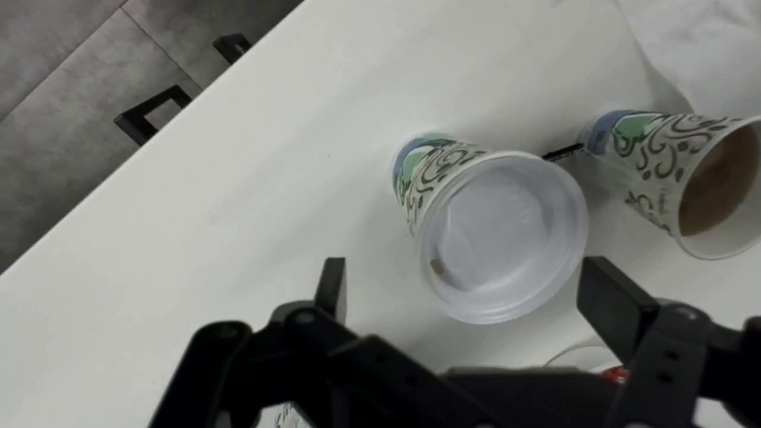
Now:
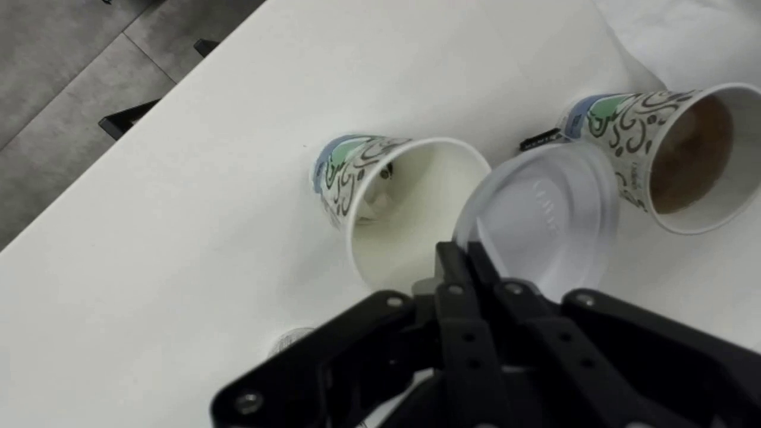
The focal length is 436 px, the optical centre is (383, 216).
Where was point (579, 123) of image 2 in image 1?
[604, 140]
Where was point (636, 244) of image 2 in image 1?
[646, 253]
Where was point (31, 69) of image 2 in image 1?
[26, 43]
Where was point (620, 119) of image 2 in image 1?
[648, 141]
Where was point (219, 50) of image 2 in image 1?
[246, 59]
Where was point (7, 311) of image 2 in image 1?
[27, 314]
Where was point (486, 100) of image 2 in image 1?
[511, 112]
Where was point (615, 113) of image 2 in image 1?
[642, 134]
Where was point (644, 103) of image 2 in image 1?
[674, 127]
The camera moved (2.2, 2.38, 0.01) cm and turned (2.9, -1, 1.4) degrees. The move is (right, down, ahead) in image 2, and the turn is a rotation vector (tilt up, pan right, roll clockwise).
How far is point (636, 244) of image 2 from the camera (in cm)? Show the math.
Same point in image 1: (646, 253)
Lens distortion: small
Without the rotation = (646, 253) rotated by (-2.9, 1, -1.4) degrees = (659, 269)
Shift in y = 269 - 244 = 25 px
Pixels from centre = 269 - 216 = 53 px
Depth = (focal length * move down - pixels from centre * move ahead) / shift = (436 * 2.38 - 53 * 0.01) / 25 = (1037.68 - 0.53) / 25 = 1037.15 / 25 = 41.5 cm
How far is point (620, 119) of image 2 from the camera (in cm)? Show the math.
Same point in image 1: (648, 141)
Lens distortion: small
Without the rotation = (648, 141) rotated by (-2.9, 1, -1.4) degrees = (655, 156)
Shift in y = 156 - 119 = 37 px
Pixels from centre = 156 - 216 = -60 px
Depth = (focal length * move down - pixels from centre * move ahead) / shift = (436 * 2.38 - (-60) * 0.01) / 37 = (1037.68 - (-0.6)) / 37 = 1038.28 / 37 = 28.1 cm
